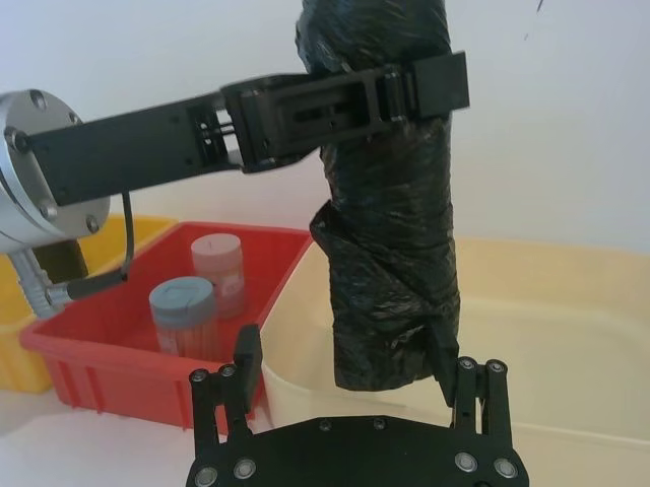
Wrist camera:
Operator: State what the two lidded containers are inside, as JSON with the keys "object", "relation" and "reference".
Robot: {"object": "two lidded containers", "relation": "in", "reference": "red bin"}
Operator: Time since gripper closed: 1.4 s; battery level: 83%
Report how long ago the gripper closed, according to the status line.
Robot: 1.4 s
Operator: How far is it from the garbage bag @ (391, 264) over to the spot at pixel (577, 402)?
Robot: I'd say 28.0 cm.
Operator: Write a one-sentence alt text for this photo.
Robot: Robot grippers around a black plastic-wrapped bundle in front of colourful bins.
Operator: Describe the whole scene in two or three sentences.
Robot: A long bundle of crinkled black plastic is held upright in front of a pale wall, with a black mechanical arm reaching across it from the left and black gripper fingers at the bottom of the view. Behind it, yellow, red and cream plastic bins stand side by side on a white surface. Some lidded containers can be seen in one of the bins.
